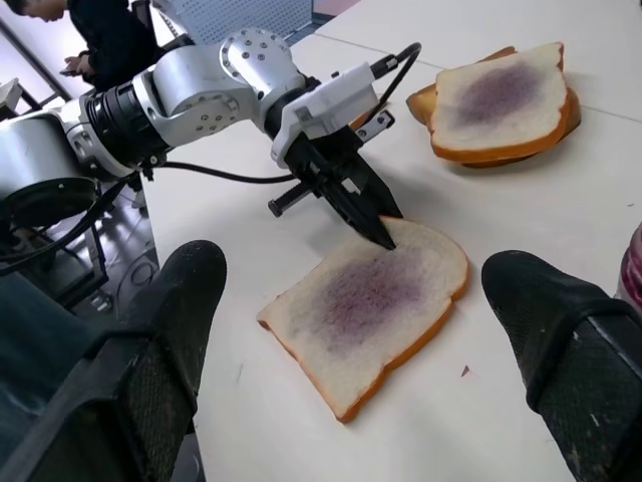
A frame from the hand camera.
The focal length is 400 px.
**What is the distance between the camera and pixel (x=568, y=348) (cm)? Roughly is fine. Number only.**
7

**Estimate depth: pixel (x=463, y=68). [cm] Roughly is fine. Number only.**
37

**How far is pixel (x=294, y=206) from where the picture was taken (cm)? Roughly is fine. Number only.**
38

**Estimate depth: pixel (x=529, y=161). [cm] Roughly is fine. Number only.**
31

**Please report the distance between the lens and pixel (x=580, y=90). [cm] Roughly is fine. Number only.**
34

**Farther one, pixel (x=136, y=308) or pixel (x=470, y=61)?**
pixel (x=470, y=61)

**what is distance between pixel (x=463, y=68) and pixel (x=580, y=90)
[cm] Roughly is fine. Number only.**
10

